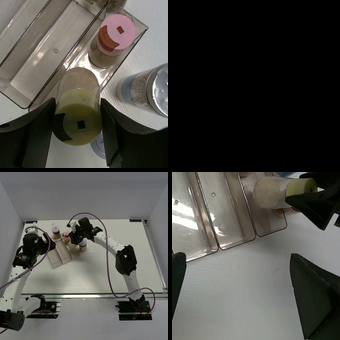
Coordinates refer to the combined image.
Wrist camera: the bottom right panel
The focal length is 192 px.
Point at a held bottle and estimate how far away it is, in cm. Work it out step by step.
Position in the image: (279, 193)
Edges: (285, 178), (285, 207)
Apparent span = 207 − 178 = 29 px
Actual span ≈ 5.2 cm
Depth = focal length × actual span / apparent span = 192 × 5.2 / 29 = 34.4 cm
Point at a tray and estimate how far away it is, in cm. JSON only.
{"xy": [189, 214], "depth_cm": 38.3}
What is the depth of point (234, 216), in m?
0.420
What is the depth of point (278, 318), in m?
0.451
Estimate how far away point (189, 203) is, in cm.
38.4
